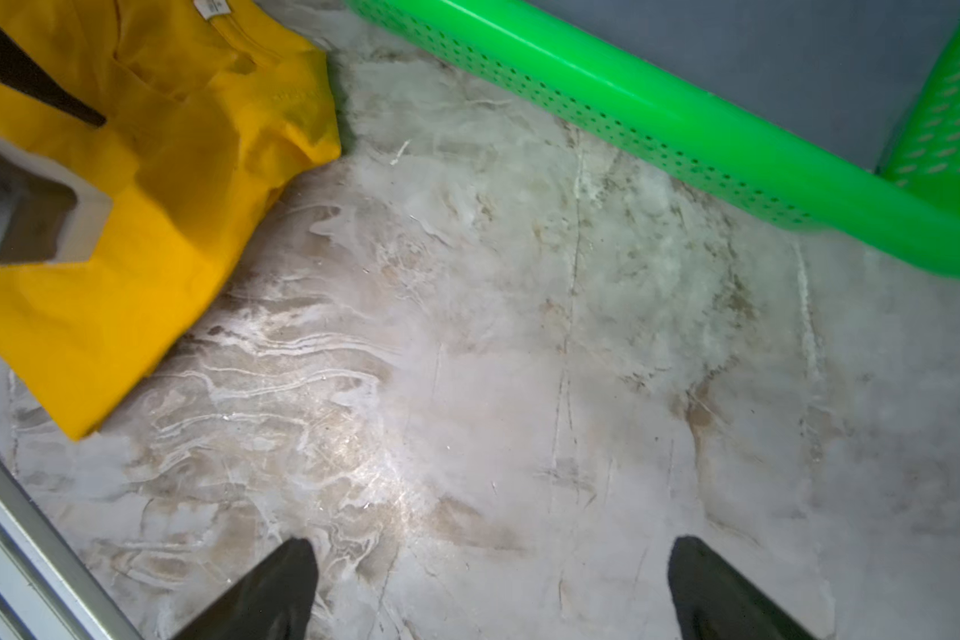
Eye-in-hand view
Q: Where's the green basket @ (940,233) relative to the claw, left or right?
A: Right.
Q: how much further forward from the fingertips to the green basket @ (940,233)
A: 5.1 centimeters.
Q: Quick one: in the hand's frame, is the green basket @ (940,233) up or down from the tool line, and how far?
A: Up: 6.4 centimeters.
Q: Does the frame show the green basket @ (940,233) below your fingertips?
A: No.
